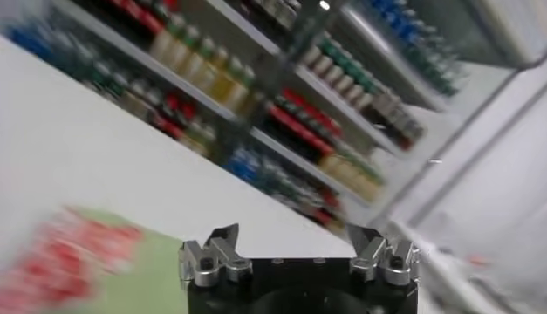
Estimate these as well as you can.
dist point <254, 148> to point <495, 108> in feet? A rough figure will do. 7
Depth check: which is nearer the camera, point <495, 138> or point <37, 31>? point <37, 31>
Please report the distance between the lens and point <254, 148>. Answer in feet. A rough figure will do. 5
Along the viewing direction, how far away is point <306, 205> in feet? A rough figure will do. 5
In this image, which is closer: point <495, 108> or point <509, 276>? point <495, 108>
